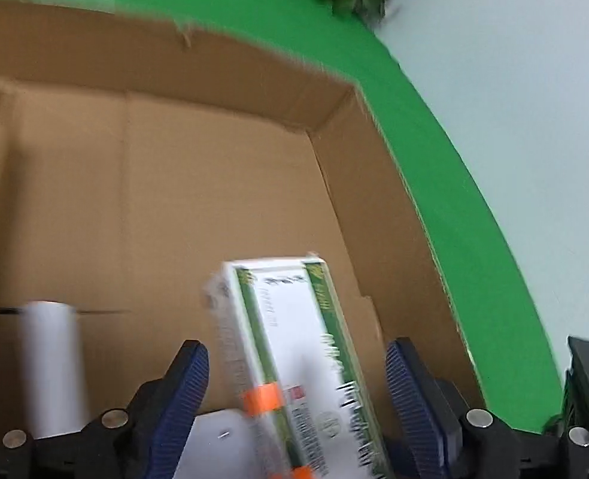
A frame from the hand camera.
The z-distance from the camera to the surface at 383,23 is 0.73 meters.
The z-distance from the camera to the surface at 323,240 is 0.27 meters.
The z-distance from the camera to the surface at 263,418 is 0.16 meters.
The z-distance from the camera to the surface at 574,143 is 0.43 meters.
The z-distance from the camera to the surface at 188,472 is 0.14 meters.
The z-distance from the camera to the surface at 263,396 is 0.17 meters.
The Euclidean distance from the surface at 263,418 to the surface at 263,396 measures 0.01 meters.
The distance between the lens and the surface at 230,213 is 0.24 meters.
